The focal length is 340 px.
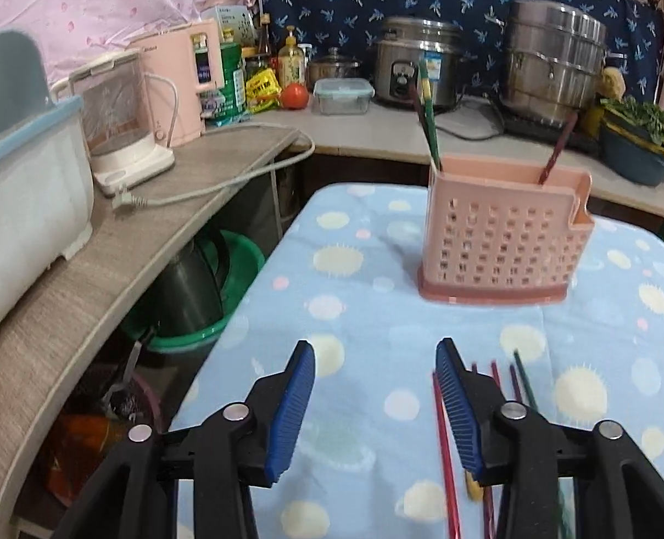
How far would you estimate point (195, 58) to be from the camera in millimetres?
554

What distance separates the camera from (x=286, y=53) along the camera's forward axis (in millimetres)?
888

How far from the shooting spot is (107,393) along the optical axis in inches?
19.27

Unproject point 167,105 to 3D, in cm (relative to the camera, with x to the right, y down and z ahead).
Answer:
(-32.9, -31.0, 54.3)

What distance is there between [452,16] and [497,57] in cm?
20.9

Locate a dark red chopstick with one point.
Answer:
(556, 149)

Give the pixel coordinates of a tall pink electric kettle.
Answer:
(180, 78)

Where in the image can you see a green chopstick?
(427, 111)

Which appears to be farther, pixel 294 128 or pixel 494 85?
pixel 494 85

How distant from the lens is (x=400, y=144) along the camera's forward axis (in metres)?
0.627

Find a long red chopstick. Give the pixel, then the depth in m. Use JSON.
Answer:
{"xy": [447, 484], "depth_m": 0.208}

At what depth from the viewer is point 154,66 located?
1.588 feet

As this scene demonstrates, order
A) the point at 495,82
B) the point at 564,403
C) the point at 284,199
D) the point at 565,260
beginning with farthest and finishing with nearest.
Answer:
the point at 495,82 → the point at 284,199 → the point at 565,260 → the point at 564,403

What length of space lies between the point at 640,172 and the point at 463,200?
668 millimetres

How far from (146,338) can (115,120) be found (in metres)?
0.385

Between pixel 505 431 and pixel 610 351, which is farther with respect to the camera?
pixel 610 351

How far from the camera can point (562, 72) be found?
0.537 meters

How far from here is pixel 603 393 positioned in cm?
23.5

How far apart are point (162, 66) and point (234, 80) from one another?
22.7 cm

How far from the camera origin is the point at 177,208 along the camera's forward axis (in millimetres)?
405

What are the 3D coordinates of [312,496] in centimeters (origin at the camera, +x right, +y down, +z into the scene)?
(-2.0, 16.9, 21.1)

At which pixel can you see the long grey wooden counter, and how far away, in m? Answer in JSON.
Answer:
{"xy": [115, 264], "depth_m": 0.325}
